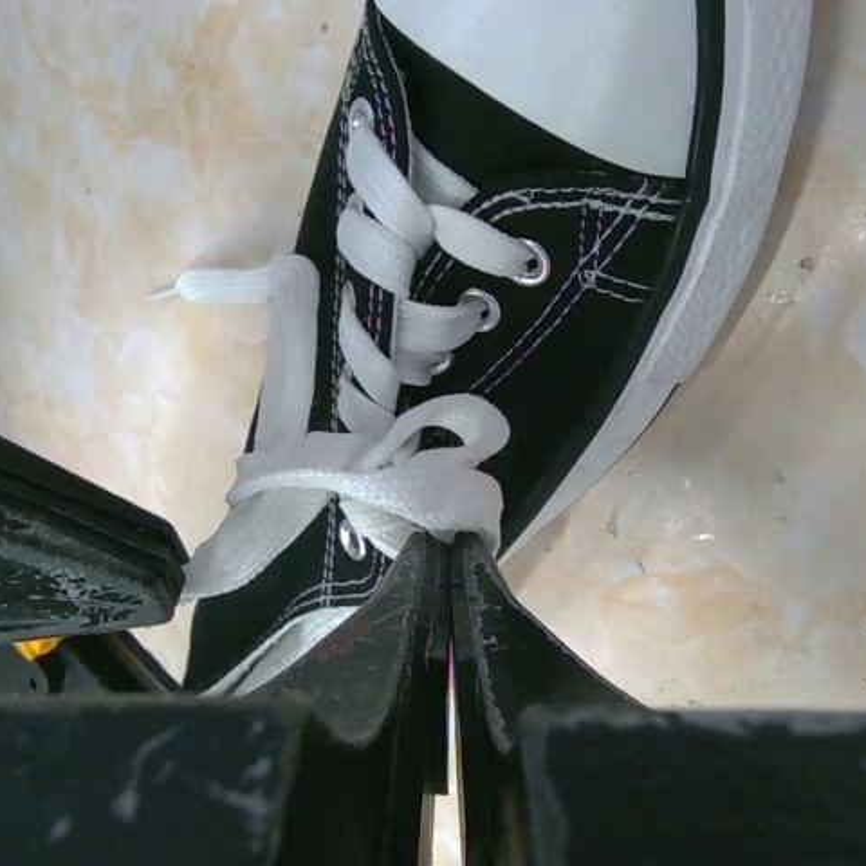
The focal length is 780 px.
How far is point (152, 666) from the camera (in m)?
0.321
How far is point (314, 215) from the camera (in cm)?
17.0
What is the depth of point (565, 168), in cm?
13.2
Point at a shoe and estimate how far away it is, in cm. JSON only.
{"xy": [504, 289], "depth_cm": 15.0}
